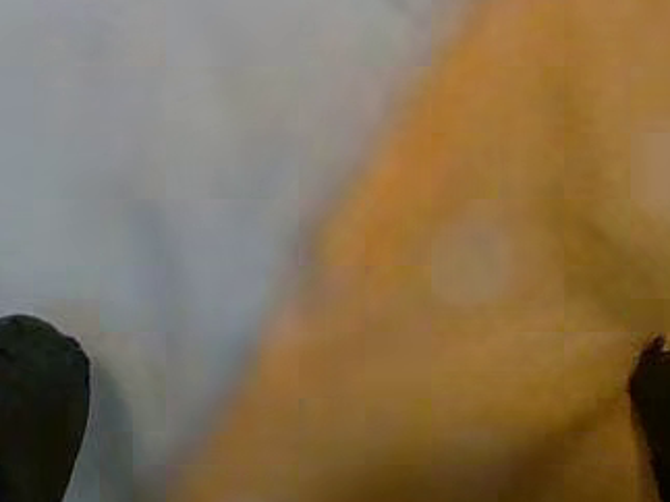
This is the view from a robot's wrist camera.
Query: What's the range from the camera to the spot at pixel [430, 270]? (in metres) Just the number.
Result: 0.104
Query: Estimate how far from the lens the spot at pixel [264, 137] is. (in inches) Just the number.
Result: 4.3
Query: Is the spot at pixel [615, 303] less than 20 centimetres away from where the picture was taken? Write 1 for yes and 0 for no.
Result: 1
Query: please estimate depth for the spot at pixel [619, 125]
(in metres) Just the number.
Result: 0.098
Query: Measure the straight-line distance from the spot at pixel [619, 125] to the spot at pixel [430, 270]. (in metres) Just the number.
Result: 0.027
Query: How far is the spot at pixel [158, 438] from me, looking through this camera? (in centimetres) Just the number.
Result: 11.1
